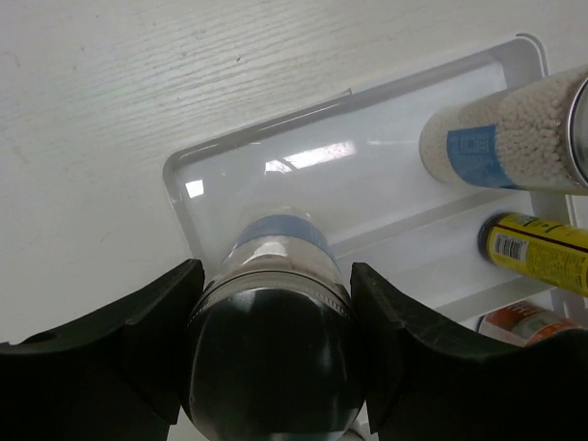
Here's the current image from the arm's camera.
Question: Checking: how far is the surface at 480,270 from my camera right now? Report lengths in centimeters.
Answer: about 31.2 cm

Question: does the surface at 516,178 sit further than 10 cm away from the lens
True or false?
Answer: true

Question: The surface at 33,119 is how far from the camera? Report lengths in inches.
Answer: about 10.1 in

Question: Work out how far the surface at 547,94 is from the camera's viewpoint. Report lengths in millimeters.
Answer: about 167 mm

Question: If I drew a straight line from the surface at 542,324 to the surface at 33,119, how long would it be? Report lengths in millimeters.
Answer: about 383 mm

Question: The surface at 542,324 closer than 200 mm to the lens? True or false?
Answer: false

